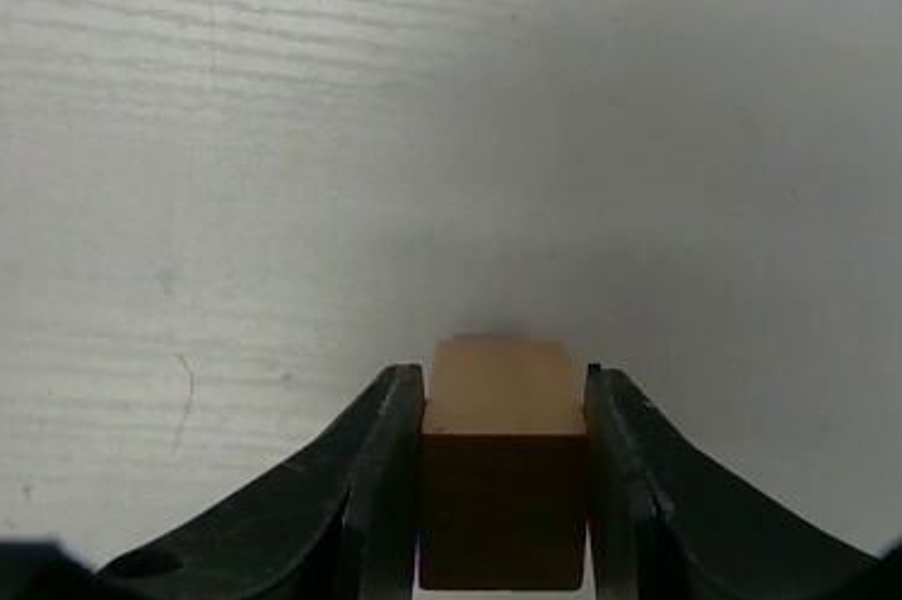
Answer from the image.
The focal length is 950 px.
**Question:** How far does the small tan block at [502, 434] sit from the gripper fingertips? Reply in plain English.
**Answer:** From the fingertips, the distance to the small tan block at [502, 434] comes to 16 millimeters.

